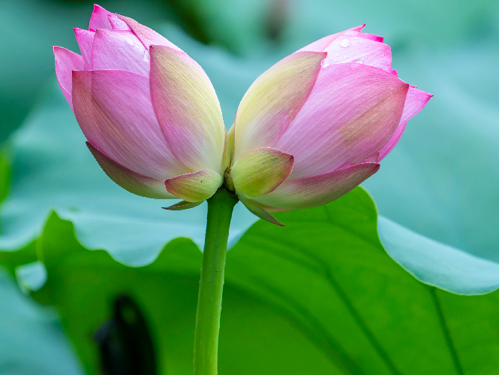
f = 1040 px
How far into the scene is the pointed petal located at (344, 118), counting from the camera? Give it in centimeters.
47.8

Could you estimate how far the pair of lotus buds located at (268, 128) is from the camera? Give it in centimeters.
48.5

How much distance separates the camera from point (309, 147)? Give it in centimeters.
48.1

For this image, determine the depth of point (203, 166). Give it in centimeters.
48.5

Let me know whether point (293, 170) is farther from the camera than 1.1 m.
No

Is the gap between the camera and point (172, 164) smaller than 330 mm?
No

